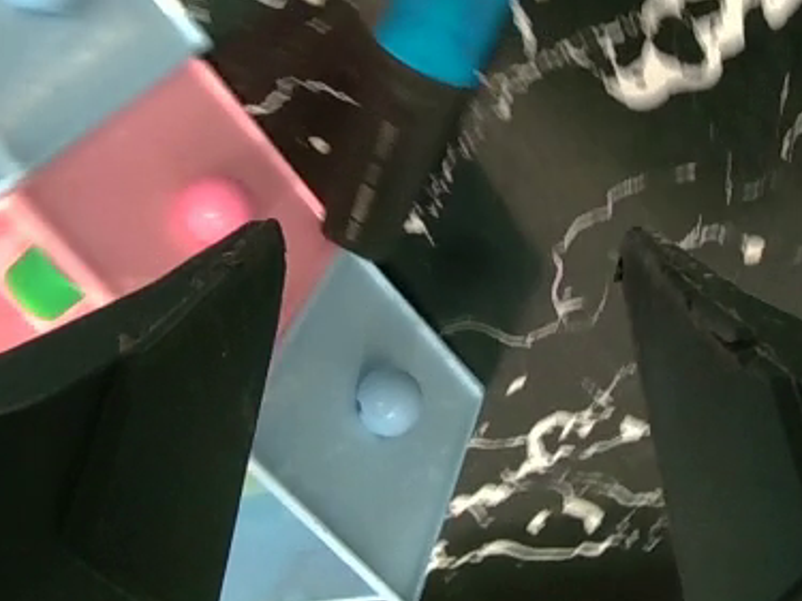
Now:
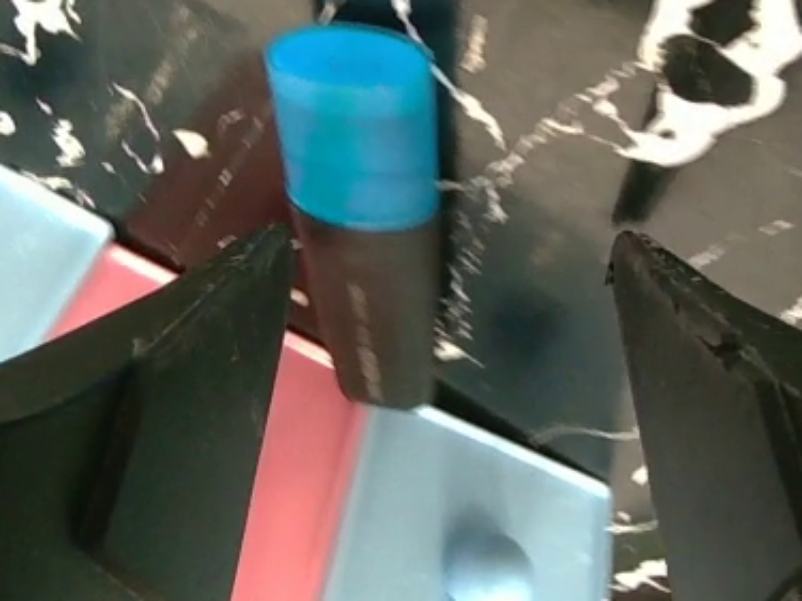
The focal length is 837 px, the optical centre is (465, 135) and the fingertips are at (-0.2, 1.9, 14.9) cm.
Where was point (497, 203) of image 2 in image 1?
[507, 103]
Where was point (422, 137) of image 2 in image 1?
[488, 21]
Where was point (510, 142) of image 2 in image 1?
[535, 54]
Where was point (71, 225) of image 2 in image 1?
[181, 29]
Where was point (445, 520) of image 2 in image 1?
[366, 351]
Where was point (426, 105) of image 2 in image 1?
[499, 1]
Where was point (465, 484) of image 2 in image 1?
[385, 339]
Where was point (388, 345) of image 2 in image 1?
[385, 189]
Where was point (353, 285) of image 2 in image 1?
[388, 122]
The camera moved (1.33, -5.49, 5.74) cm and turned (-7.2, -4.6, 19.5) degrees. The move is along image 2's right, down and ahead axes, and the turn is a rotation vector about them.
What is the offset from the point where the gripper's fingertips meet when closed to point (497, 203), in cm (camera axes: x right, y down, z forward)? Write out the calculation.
In image 1: (507, 103)
Lens distortion: small
With the camera's turn undone = (507, 103) rotated by (7.2, 4.6, -19.5) degrees = (543, -26)
Shift in y = -26 - 203 = -229 px
Pixels from centre = -26 - 135 = -161 px
Depth = (focal length × move down - pixels from centre × move ahead) / shift = (837 × (-5.49) - (-161) × 5.74) / (-229) = (-4595.13 - (-924.14)) / (-229) = -3670.99 / (-229) = 16.0 cm
Right of the camera = (x - centre x) × depth / focal length = (497 - 465) × 16.0 / 837 = 0.6 cm
Down from the camera = (y - centre y) × depth / focal length = (203 - 135) × 16.0 / 837 = 1.3 cm
From the fingertips = (right, down, depth) - fingertips = (0.6, 1.3, 16.0) - (-0.2, 1.9, 14.9) = (0.8, -0.6, 1.1) cm
Between the fingers? maybe
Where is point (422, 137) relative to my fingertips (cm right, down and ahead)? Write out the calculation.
In image 1: (488, 21)
Lens distortion: small
With the camera's turn undone = (488, 21) rotated by (7.2, 4.6, -19.5) degrees = (497, -100)
Shift in y = -100 - 137 = -237 px
Pixels from centre = -100 - 135 = -235 px
Depth = (focal length × move down - pixels from centre × move ahead) / shift = (837 × (-5.49) - (-235) × 5.74) / (-237) = (-4595.13 - (-1348.9)) / (-237) = -3246.23 / (-237) = 13.7 cm
Right of the camera = (x - centre x) × depth / focal length = (422 - 465) × 13.7 / 837 = -0.7 cm
Down from the camera = (y - centre y) × depth / focal length = (137 - 135) × 13.7 / 837 = 0.0 cm
From the fingertips = (right, down, depth) - fingertips = (-0.7, 0.0, 13.7) - (-0.2, 1.9, 14.9) = (-0.5, -1.9, -1.2) cm
Between the fingers? no
